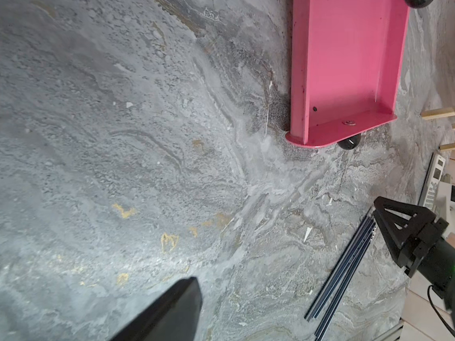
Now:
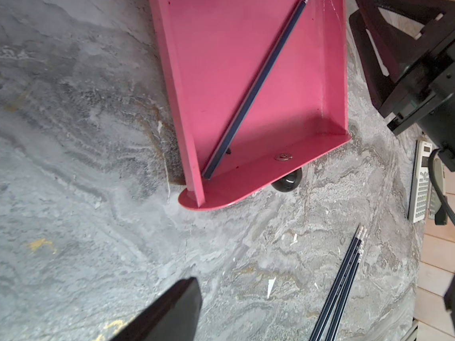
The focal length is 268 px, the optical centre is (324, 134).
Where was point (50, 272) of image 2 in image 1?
[197, 164]
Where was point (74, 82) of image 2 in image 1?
[236, 42]
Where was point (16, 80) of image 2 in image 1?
[210, 33]
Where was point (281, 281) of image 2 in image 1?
[314, 232]
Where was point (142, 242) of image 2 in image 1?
[244, 164]
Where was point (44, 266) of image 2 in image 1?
[195, 159]
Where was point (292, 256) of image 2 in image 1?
[325, 215]
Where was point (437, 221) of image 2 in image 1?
hidden
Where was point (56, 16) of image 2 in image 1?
out of view
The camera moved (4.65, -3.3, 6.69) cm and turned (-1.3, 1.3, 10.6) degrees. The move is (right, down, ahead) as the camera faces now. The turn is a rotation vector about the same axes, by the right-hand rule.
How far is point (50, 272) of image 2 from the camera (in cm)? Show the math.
In image 1: (197, 164)
Lens distortion: small, but non-square pixels can throw off triangulation
Estimated depth ≈ 14.1 cm
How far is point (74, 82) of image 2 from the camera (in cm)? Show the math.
In image 1: (236, 42)
Lens distortion: small, but non-square pixels can throw off triangulation
Estimated depth ≈ 14.3 cm
